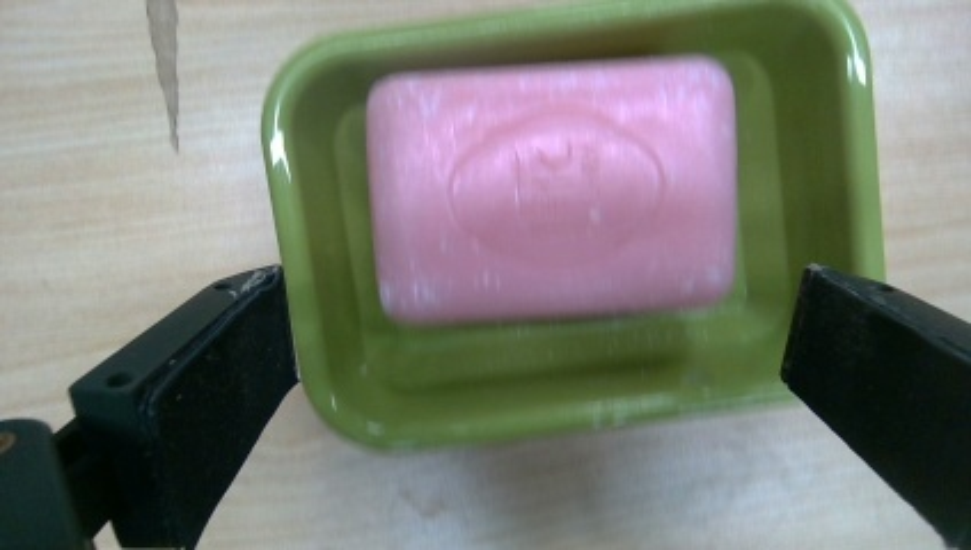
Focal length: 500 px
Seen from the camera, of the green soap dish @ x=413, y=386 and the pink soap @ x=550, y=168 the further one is the green soap dish.
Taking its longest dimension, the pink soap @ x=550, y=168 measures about 73 mm.
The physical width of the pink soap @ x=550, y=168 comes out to 52 mm.
